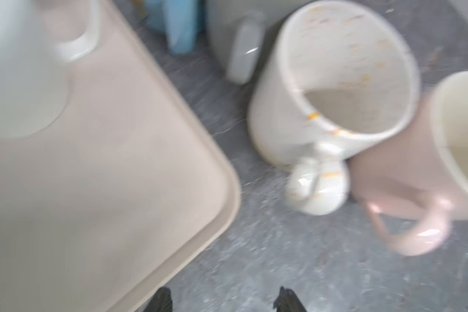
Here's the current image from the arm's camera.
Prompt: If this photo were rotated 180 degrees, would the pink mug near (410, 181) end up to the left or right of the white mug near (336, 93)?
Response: Left

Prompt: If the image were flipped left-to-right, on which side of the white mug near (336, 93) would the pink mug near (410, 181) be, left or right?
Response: Left

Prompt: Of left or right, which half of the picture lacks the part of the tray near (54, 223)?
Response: Right

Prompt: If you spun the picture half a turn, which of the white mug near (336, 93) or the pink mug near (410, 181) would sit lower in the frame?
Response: The white mug

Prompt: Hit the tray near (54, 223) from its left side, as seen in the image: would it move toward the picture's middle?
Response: Yes

